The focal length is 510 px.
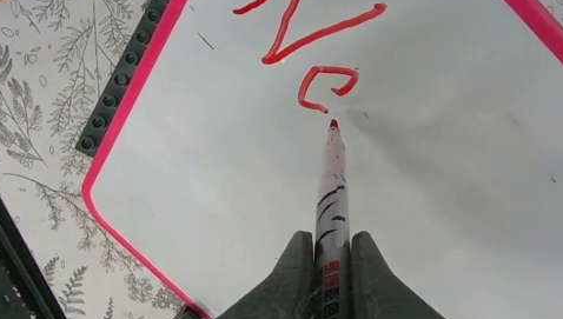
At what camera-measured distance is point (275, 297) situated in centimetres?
9.1

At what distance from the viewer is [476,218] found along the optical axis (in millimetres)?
197

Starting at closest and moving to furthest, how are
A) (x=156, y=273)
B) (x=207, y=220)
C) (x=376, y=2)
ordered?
(x=376, y=2) → (x=207, y=220) → (x=156, y=273)

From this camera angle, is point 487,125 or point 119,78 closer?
point 487,125

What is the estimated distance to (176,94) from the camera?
24.1cm

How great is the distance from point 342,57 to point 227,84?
0.06m

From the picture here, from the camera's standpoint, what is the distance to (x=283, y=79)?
0.21 meters

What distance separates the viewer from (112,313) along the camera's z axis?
0.37m

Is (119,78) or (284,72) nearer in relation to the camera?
(284,72)

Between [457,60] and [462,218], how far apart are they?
2.69 inches

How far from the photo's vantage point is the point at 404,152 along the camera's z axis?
198mm

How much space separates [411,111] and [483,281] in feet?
0.28

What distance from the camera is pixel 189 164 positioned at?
262 mm

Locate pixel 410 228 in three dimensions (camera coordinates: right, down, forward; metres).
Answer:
(0.057, 0.030, 0.218)

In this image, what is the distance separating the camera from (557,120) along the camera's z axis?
157 millimetres

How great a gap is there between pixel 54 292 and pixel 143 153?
6.30 inches

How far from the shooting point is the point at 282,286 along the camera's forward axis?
0.316 feet

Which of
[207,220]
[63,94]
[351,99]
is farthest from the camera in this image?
[63,94]

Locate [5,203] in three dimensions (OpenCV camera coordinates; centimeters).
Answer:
(-18.9, 3.1, 37.0)

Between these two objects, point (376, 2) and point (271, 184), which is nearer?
point (376, 2)

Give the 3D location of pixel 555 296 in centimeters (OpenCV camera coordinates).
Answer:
(11.3, 5.6, 19.7)

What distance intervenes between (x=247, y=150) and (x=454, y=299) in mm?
118

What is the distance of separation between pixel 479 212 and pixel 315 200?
7.6 cm
